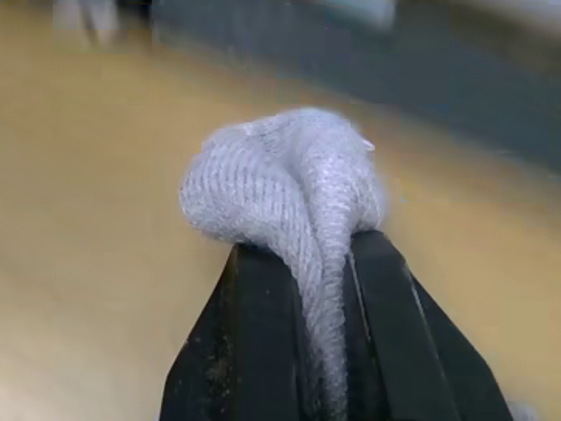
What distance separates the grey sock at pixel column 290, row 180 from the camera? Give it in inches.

It's roughly 3.6 inches from the lens.

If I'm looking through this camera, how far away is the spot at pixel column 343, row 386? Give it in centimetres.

About 7.3 centimetres.

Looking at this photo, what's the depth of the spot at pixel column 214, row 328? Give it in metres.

Estimated at 0.074 metres.

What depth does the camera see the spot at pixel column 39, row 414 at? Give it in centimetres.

The spot at pixel column 39, row 414 sits about 13.4 centimetres away.

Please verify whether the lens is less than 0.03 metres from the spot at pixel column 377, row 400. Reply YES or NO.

NO

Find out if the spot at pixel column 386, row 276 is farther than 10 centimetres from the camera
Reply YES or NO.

NO

